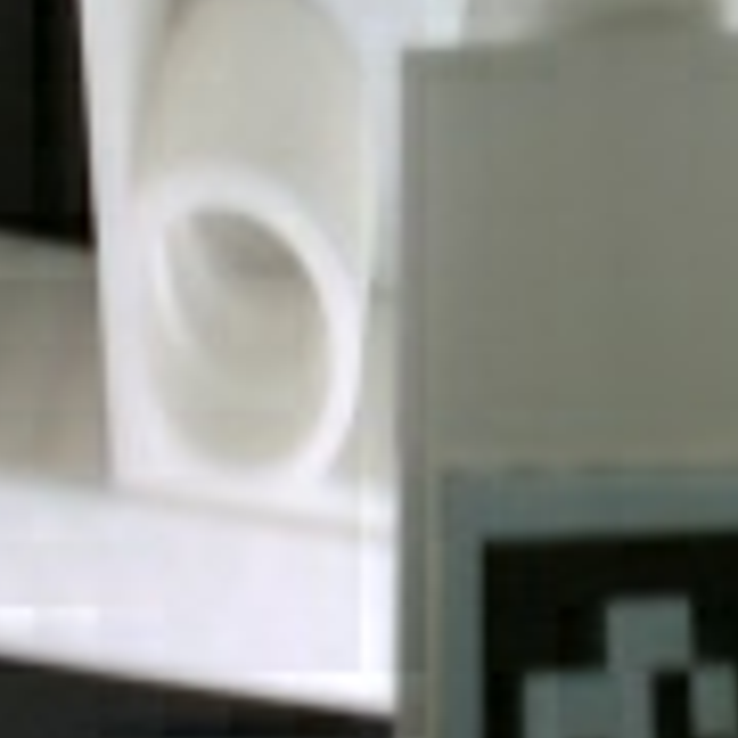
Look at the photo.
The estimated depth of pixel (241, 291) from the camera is 19 centimetres.
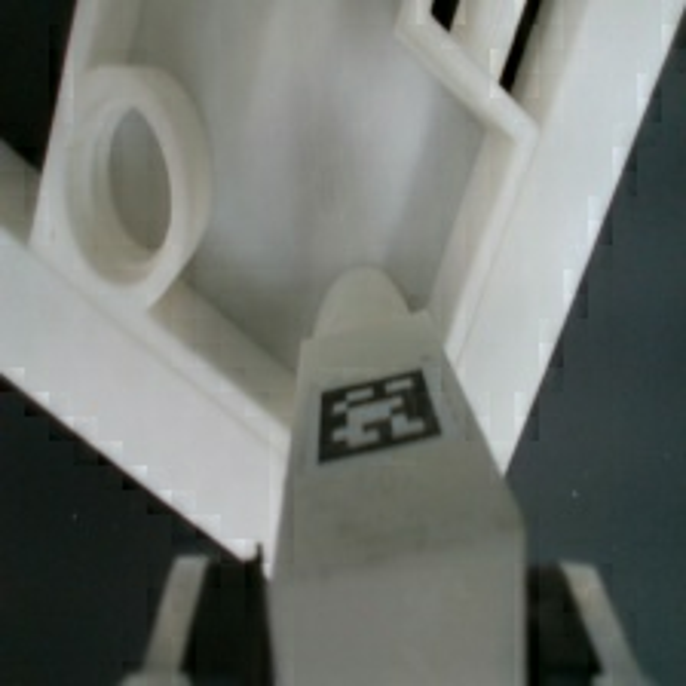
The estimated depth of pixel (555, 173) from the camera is 12 centimetres.
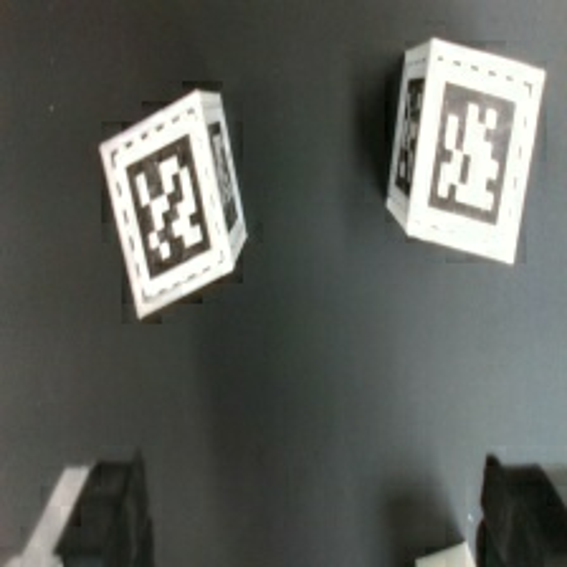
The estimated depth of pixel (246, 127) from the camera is 14 centimetres.
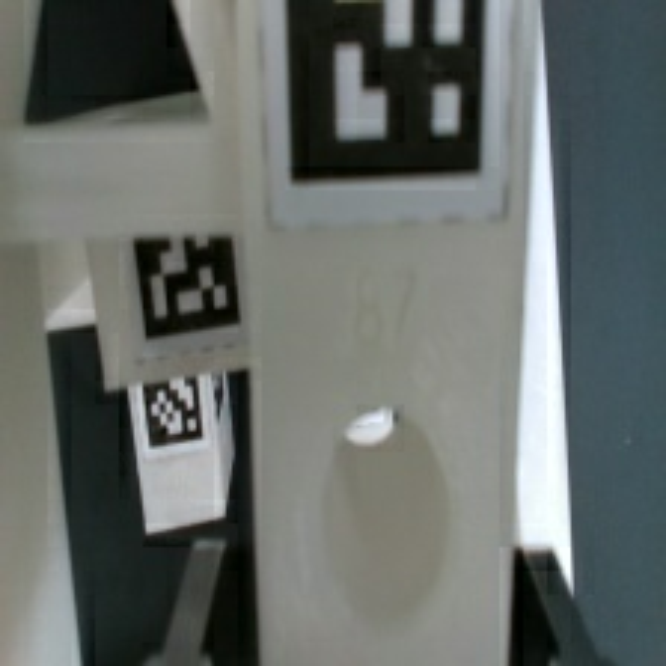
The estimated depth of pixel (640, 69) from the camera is 19 centimetres.
